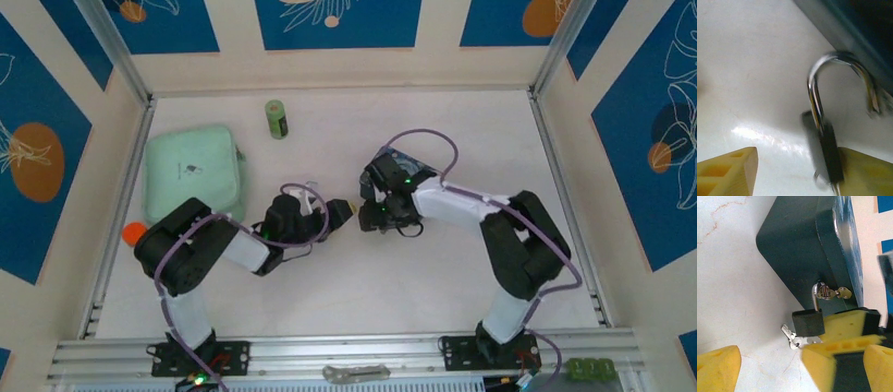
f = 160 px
Find the offset of the blue painted tin seen at [791, 249] from the fingertip point, expressed in the gripper frame. I need it in mm.
Answer:
To get to the blue painted tin seen at [791, 249]: 9 mm to the left, 47 mm up and 71 mm forward.
Gripper tips nearest to the key seen at [790, 335] or the padlock seen at [808, 322]?
Answer:
The closer one is the padlock.
